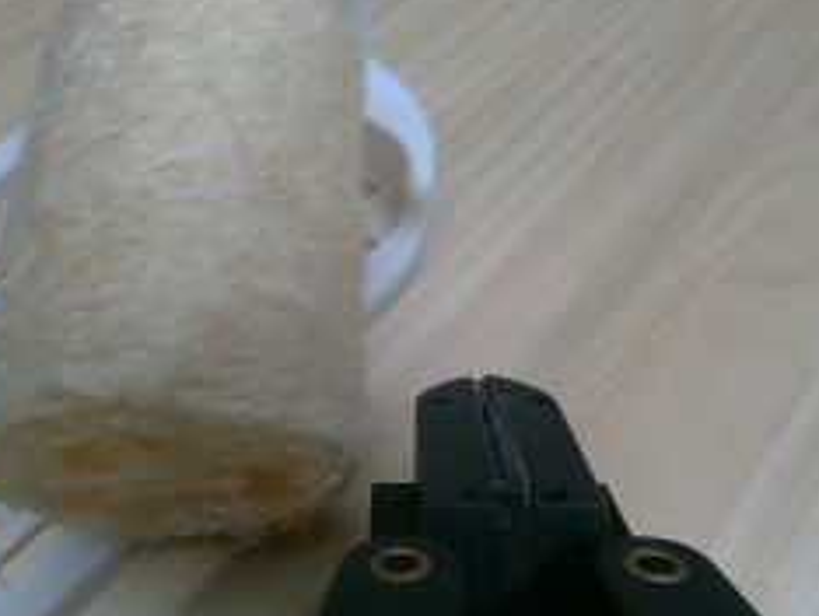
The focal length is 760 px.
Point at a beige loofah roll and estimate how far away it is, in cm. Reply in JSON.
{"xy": [162, 390], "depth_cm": 7.7}
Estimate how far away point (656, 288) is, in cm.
15.0
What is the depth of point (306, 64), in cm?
10.4
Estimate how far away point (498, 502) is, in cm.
7.9
